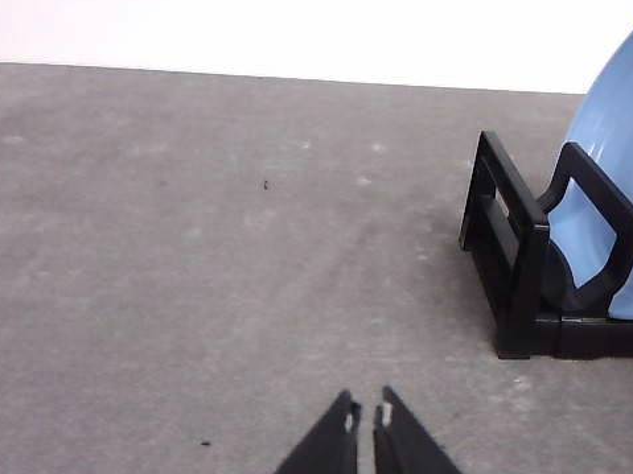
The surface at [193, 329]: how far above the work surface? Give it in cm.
0.0
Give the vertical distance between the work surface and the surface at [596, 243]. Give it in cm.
3.1
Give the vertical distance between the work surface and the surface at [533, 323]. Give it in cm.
2.1
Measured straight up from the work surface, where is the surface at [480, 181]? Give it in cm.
4.8
